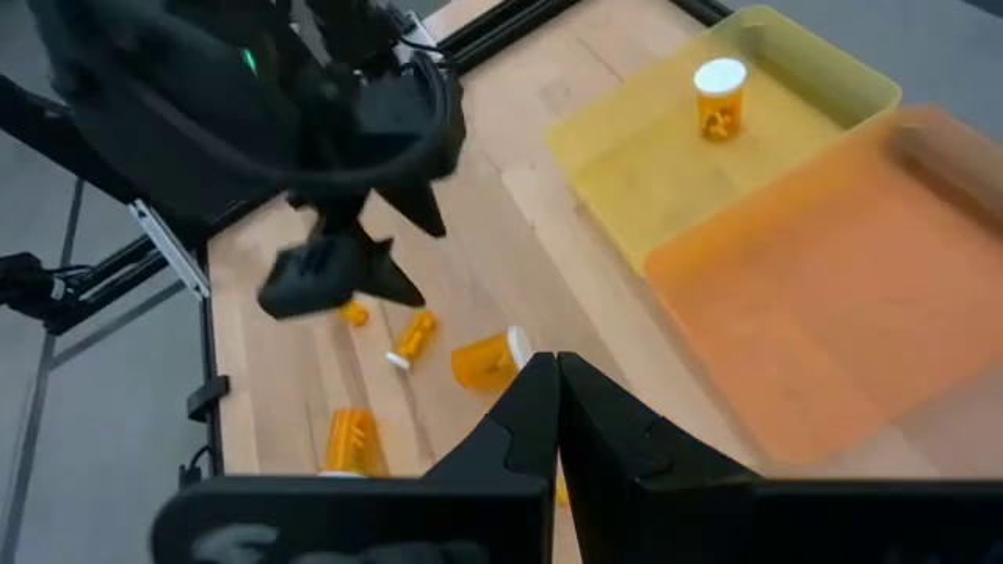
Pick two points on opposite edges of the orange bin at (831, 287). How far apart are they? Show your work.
Physical size: about 19.2 cm
Edge pixels: (798, 170), (933, 397)
Size in the image = sqrt((933 - 798)^2 + (397 - 170)^2) = 264 px
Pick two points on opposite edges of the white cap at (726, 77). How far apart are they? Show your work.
Physical size: about 4.4 cm
Edge pixels: (695, 77), (745, 77)
Size in the image = 745 - 695 = 50 px
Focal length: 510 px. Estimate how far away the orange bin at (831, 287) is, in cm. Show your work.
Depth = focal length * physical size / size in the image = 510 * 19.2 / 264 = 37.1 cm
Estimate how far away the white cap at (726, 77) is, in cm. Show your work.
Depth = focal length * physical size / size in the image = 510 * 4.4 / 50 = 44.9 cm
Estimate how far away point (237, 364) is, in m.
0.609
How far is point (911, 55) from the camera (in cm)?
140.4
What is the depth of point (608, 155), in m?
0.555
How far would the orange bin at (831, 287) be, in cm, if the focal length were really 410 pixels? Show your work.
Depth = focal length * physical size / size in the image = 410 * 19.2 / 264 = 29.8 cm
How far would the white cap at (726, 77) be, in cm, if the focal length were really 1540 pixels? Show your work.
Depth = focal length * physical size / size in the image = 1540 * 4.4 / 50 = 135.5 cm
